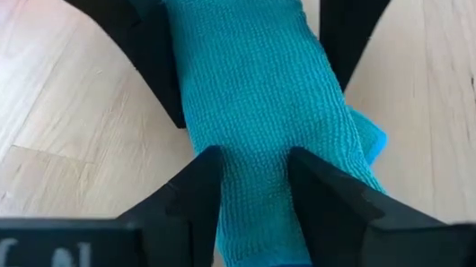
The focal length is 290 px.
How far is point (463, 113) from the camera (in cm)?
13.4
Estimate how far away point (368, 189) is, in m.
0.069
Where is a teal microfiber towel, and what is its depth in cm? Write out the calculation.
Location: (264, 103)
Endpoints: (187, 128), (340, 90)
Size in the image = sqrt((340 - 187)**2 + (128 - 90)**2) = 158 px
Actual size ~ 6.0 cm
Depth = focal length * actual size / size in the image = 290 * 6.0 / 158 = 11.0 cm
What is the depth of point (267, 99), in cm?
10.8
